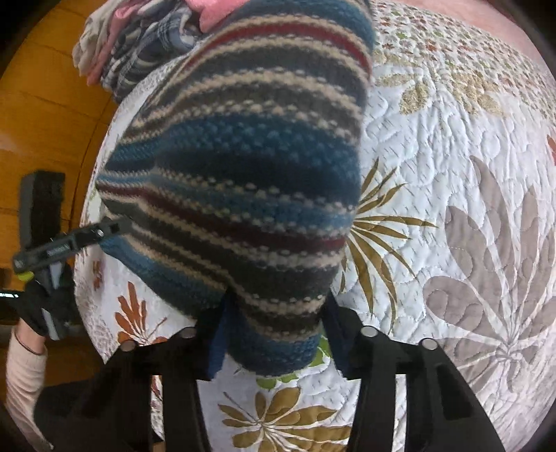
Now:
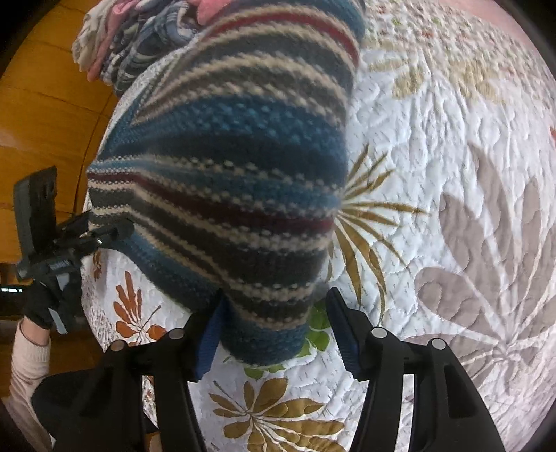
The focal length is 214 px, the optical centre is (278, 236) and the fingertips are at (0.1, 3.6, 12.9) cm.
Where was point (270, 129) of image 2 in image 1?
[293, 152]
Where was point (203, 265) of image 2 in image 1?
[217, 279]
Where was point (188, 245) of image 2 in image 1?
[201, 260]
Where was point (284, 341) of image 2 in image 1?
[297, 352]
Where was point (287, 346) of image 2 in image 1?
[299, 356]
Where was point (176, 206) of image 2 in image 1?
[188, 222]
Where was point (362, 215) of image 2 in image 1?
[373, 228]
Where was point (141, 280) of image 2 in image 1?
[146, 291]
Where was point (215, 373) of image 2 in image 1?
[225, 384]
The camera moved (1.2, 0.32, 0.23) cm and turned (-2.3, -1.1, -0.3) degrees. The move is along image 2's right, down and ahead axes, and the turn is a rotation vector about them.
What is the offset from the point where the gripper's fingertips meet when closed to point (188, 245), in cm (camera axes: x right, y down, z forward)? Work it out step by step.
In image 1: (201, 260)
Lens distortion: too large to triangulate
Depth by eye ≈ 11.8 cm
Right of the camera ≈ -5.3 cm
Down from the camera ≈ 0.5 cm
Offset = (right, down, depth) - fingertips = (-5.3, 0.5, 11.8) - (0.1, 3.6, 12.9) = (-5.4, -3.1, -1.1) cm
Between the fingers? no
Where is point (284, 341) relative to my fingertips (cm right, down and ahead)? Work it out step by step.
In image 1: (297, 352)
Lens distortion: too large to triangulate
Depth by eye ≈ 11.0 cm
Right of the camera ≈ 0.3 cm
Down from the camera ≈ 5.9 cm
Offset = (right, down, depth) - fingertips = (0.3, 5.9, 11.0) - (0.1, 3.6, 12.9) = (0.2, 2.3, -1.9) cm
Between the fingers? maybe
